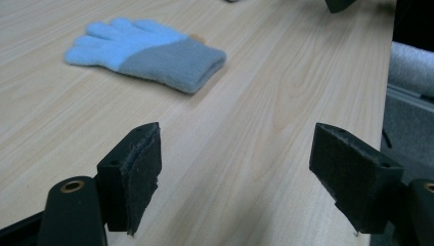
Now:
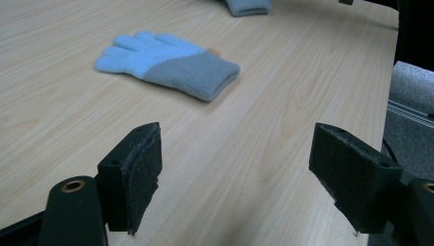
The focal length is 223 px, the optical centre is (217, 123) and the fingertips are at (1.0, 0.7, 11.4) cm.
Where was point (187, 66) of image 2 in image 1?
[167, 54]
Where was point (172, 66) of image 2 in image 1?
[151, 55]
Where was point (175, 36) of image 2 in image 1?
[155, 22]
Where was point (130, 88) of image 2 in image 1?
[105, 82]
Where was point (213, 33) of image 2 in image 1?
[197, 17]
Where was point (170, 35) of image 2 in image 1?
[149, 21]
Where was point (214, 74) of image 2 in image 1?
[197, 63]
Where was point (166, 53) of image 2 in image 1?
[144, 42]
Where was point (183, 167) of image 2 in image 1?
[165, 169]
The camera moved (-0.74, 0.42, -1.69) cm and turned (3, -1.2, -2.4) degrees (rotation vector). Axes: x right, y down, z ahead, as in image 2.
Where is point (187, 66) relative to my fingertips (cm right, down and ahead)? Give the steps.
Match in image 1: (167, 54)
Lens distortion: small
With the camera's turn undone = (167, 54) rotated by (-3, 1.2, 2.4) degrees = (175, 65)
Parallax in x = 175 - 187 = -12 px
Pixels from centre = 175 - 217 = -42 px
Depth = (focal length * move right - pixels from centre * move ahead) / parallax = (223 * (-0.74) - (-42) * (-1.69)) / (-12) = (-165.02 - 70.98) / (-12) = -236 / (-12) = 19.7 cm
Right of the camera = (x - centre x) * depth / focal length = (187 - 217) * 19.7 / 223 = -2.7 cm
Down from the camera = (y - centre y) * depth / focal length = (66 - 123) * 19.7 / 223 = -5.0 cm
From the fingertips = (right, down, depth) - fingertips = (-2.7, -5.0, 19.7) - (1.0, 0.7, 11.4) = (-3.7, -5.7, 8.3) cm
If I closed now, would that point be between the fingertips? no
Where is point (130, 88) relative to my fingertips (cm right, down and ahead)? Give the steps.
Match in image 1: (105, 82)
Lens distortion: small
With the camera's turn undone = (105, 82) rotated by (-3, 1.2, 2.4) degrees = (113, 90)
Parallax in x = 113 - 130 = -17 px
Pixels from centre = 113 - 217 = -104 px
Depth = (focal length * move right - pixels from centre * move ahead) / parallax = (223 * (-0.74) - (-104) * (-1.69)) / (-17) = (-165.02 - 175.76) / (-17) = -340.78 / (-17) = 20.0 cm
Right of the camera = (x - centre x) * depth / focal length = (130 - 217) * 20.0 / 223 = -7.8 cm
Down from the camera = (y - centre y) * depth / focal length = (88 - 123) * 20.0 / 223 = -3.1 cm
From the fingertips = (right, down, depth) - fingertips = (-7.8, -3.1, 20.0) - (1.0, 0.7, 11.4) = (-8.8, -3.8, 8.6) cm
If I closed now, would that point be between the fingertips? no
